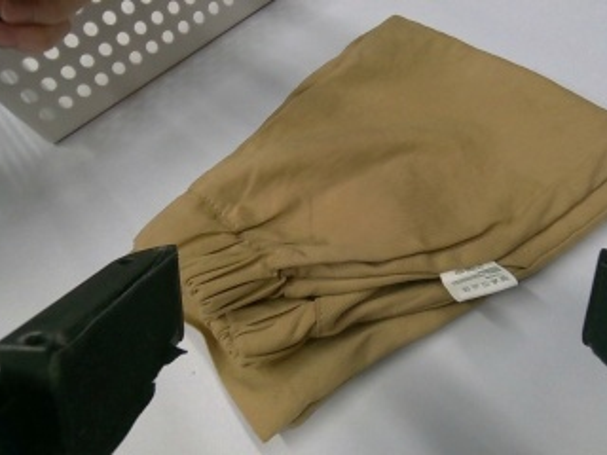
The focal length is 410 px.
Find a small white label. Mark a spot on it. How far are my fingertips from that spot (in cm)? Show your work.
Where the fingertips would meet: pixel (373, 251), depth ~ 11.2 cm
Small white label: pixel (478, 279), depth ~ 16.5 cm
Ahead = object depth - fingertip depth = 16.5 - 11.2 = 5.3 cm
Right of the fingertips ~ 4.7 cm
Down from the fingertips ~ 1.4 cm
Total distance = sqrt(ahead**2 + right**2 + down**2) = sqrt(5.3**2 + 4.7**2 + 1.4**2) = 7.2 cm
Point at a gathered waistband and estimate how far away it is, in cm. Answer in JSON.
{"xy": [243, 313], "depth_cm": 17.2}
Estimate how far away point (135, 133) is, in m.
0.30
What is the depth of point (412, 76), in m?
0.25
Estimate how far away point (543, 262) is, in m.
0.18
